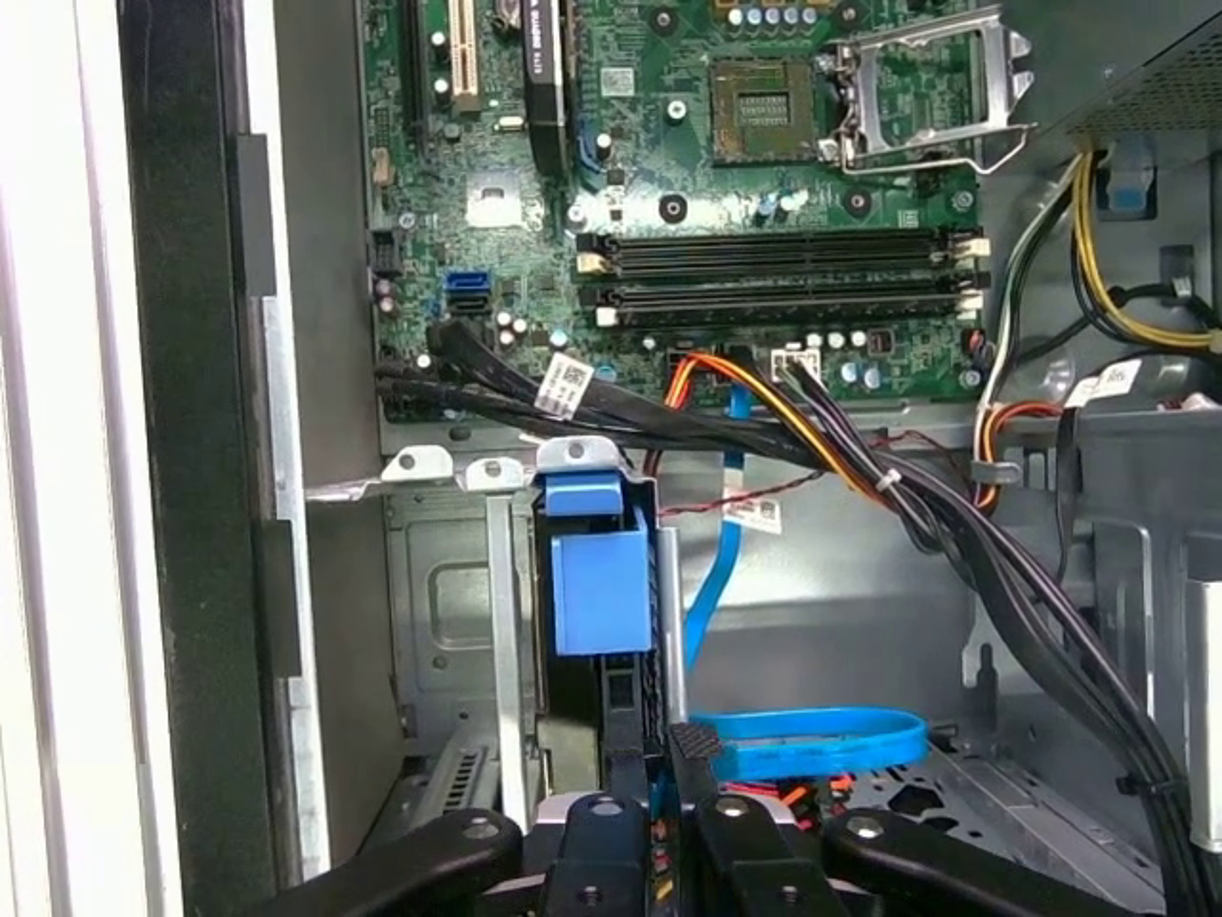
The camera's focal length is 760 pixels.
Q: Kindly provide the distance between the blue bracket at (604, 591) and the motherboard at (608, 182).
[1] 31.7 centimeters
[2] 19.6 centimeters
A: 2
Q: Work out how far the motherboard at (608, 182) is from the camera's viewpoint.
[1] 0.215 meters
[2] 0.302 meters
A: 2
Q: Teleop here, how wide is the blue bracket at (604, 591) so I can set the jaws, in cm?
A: 2.2 centimeters
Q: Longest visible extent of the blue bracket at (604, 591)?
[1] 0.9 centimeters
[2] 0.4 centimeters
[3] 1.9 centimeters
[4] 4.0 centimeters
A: 4
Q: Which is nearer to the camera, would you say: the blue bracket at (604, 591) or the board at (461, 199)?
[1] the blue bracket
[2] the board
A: 1
